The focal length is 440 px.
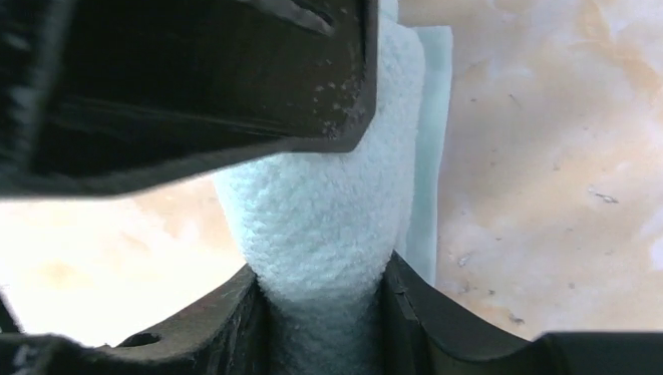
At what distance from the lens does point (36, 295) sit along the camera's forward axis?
0.175 m

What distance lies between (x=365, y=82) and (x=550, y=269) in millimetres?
109

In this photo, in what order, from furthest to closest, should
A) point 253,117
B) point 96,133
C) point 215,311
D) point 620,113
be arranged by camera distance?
point 620,113 → point 215,311 → point 253,117 → point 96,133

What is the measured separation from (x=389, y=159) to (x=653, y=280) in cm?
11.6

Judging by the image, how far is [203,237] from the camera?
163mm

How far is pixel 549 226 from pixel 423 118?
0.193ft

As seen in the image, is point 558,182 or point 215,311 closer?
point 215,311

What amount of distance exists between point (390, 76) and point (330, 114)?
30 millimetres

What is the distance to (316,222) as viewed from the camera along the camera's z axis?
0.103 meters

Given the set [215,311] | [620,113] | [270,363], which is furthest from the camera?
[620,113]

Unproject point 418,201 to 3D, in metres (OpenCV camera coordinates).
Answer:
(0.031, 0.005, 0.151)

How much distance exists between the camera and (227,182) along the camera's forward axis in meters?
0.106

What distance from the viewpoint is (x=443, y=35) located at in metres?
0.140

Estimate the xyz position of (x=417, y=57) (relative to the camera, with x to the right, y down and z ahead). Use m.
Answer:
(0.023, -0.034, 0.114)

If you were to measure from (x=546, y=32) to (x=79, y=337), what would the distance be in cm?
20.8

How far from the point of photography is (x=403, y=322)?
0.088 m

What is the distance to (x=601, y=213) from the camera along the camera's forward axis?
14.7 centimetres

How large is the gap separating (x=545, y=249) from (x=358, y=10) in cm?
11.8

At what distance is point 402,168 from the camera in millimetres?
115

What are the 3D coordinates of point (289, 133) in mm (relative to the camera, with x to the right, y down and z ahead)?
(-7, -9, 75)

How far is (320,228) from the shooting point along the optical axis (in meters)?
0.104

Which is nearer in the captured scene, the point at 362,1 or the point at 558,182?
the point at 362,1

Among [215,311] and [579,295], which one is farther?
[579,295]
